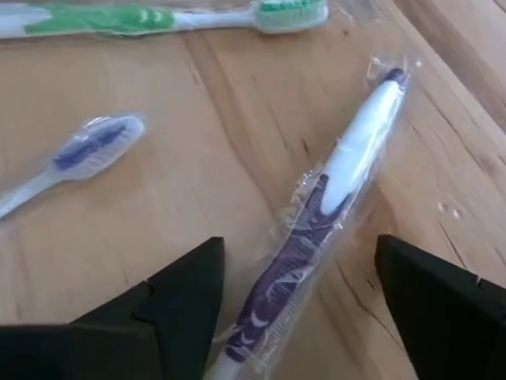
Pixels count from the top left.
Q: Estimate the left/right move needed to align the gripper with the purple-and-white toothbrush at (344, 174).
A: 1.0 centimetres right, approximately.
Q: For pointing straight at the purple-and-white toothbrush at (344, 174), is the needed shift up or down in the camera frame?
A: I'd say up.
